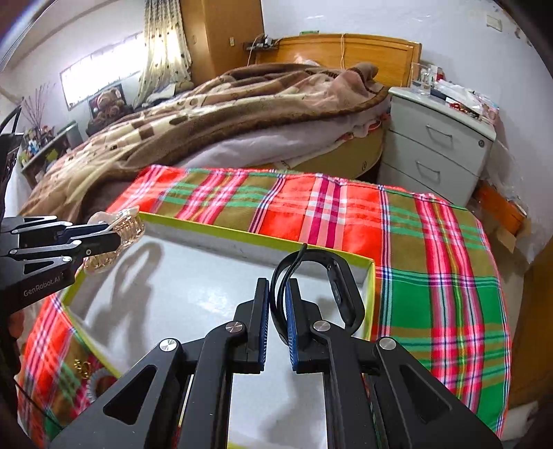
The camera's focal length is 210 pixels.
- What depth does the camera see the spot at <121, 125> at? Give it in m. A rough figure will do.
- It's about 0.91 metres away.
- Does the spot at <349, 122> lie beyond 0.31 metres of the camera? Answer yes or no.
- Yes
- Find the distance between the spot at <119, 324> and the camera. Give it in m. A rough figure will do.
- About 0.15 metres.
- From the camera, how far is the spot at <388, 302>? Give it in m. A rough figure will do.
- 0.16 metres or so.
- Which is farther out, the spot at <370, 237> or the spot at <272, 77>?
- I think the spot at <272, 77>.
- Depth estimate for the spot at <302, 129>, please. Give it in m. A rough figure will do.
- Looks like 0.50 metres.
- Give an estimate of the distance between the spot at <388, 302> and the spot at <349, 122>. Give it in m. A rough figure will do.
- About 0.59 metres.
